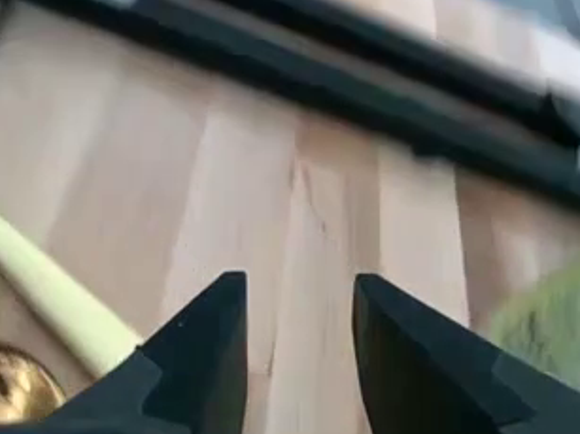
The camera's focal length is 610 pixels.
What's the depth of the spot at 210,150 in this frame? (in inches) Roughly 10.4 inches from the viewpoint.
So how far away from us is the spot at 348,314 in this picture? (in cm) Its depth is about 24.6 centimetres.
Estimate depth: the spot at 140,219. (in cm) I'd estimate 22.9 centimetres.
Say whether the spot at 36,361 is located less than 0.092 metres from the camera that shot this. No.
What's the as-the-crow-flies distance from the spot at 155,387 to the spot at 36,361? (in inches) Roughly 4.8 inches.
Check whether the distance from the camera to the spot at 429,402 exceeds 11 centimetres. No.
